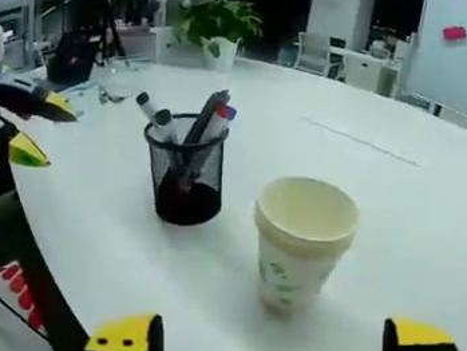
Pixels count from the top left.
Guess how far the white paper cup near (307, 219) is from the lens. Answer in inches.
7.3 inches.

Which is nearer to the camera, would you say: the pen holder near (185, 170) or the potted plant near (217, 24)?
The pen holder.

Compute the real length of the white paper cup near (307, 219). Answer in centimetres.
10.4 centimetres.

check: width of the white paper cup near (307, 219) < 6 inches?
Yes.

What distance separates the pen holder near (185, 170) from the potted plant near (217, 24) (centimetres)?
89.5 centimetres.

